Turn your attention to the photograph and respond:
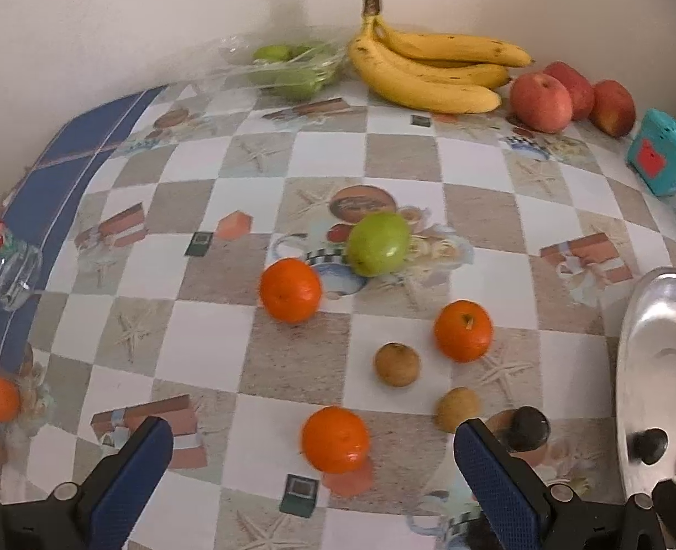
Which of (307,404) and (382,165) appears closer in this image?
(307,404)

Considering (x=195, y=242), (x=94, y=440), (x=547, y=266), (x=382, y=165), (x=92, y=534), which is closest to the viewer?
(x=92, y=534)

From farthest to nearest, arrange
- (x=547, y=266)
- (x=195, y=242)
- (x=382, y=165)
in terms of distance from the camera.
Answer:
(x=382, y=165)
(x=195, y=242)
(x=547, y=266)

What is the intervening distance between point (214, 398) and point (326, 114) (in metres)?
0.292

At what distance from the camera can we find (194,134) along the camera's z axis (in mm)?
340

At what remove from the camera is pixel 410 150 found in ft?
0.973

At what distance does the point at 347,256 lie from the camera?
22.3cm

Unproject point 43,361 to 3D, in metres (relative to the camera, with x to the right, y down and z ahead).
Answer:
(-0.271, 0.070, 0.219)

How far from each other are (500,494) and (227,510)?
6.62 inches

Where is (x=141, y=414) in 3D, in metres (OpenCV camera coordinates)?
(-0.137, 0.095, 0.195)

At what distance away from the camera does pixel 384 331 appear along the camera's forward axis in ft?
0.711

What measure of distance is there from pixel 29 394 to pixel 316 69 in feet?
1.417

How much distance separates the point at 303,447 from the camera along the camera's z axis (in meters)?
0.161

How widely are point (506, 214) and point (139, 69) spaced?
1.882ft

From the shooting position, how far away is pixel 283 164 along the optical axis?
29.8 cm

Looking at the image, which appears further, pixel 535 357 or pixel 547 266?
pixel 547 266

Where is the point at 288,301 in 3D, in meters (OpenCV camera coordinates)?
(-0.029, 0.015, 0.200)

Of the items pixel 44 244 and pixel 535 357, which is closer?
pixel 535 357

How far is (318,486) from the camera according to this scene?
16.9 centimetres

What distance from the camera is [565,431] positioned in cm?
17.2

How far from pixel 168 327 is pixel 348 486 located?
0.168 m

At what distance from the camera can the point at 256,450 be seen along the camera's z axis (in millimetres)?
182

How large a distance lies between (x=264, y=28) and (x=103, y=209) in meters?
0.325
